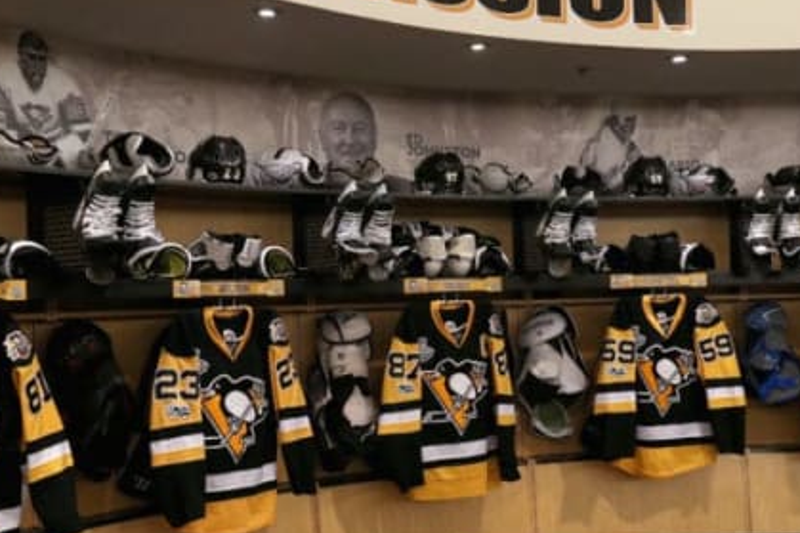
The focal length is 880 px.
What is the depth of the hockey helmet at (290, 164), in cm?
357.0
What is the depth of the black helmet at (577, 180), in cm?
415.6
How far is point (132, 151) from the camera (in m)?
3.10
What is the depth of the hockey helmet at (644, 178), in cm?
417.2
